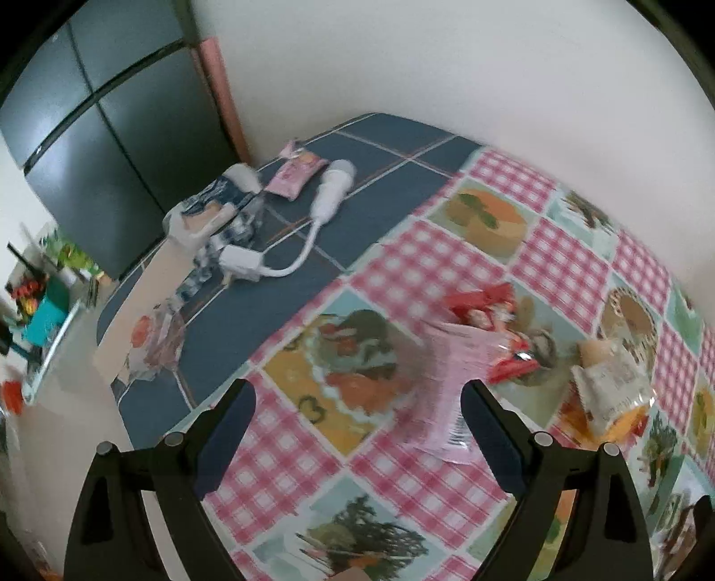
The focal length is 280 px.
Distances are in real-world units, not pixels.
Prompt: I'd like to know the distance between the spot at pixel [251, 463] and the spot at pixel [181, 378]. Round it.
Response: Best guess: 12 centimeters.

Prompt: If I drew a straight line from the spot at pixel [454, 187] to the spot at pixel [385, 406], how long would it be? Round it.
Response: roughly 30 centimeters

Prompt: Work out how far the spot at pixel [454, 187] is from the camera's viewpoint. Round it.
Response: It's 34 centimeters away.

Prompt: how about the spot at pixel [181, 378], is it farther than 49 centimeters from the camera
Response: no

